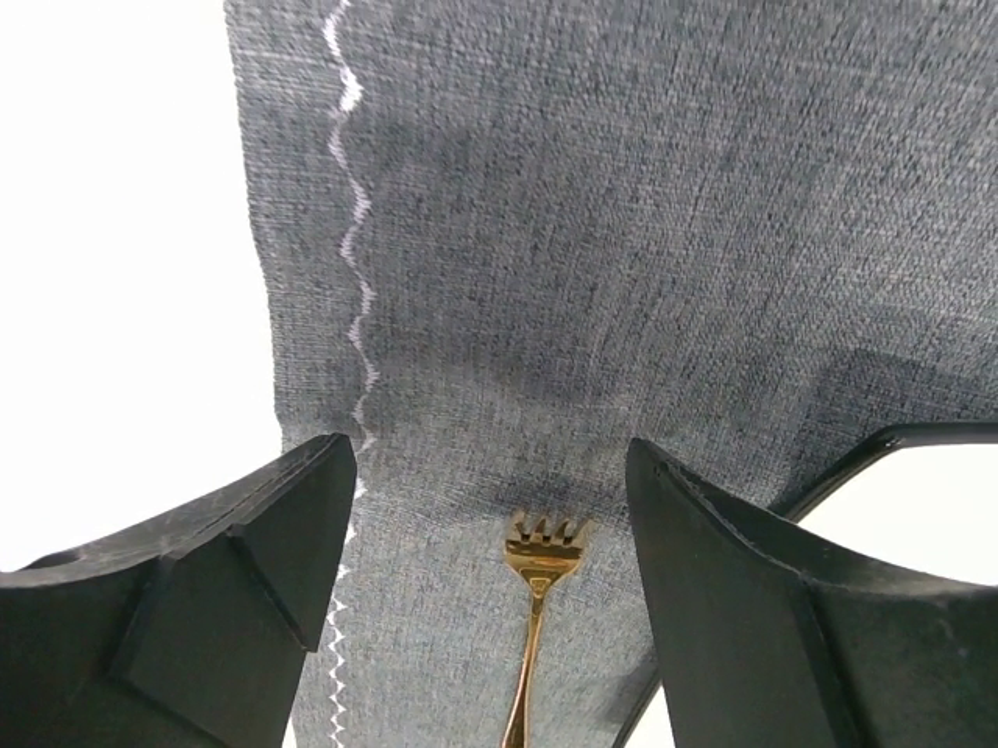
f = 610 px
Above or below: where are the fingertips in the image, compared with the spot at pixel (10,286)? below
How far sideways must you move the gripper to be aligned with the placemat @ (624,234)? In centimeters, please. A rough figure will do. 3 centimeters to the right
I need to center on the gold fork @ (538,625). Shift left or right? right
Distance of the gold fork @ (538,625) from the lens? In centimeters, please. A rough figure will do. 21 centimeters
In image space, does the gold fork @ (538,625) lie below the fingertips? yes
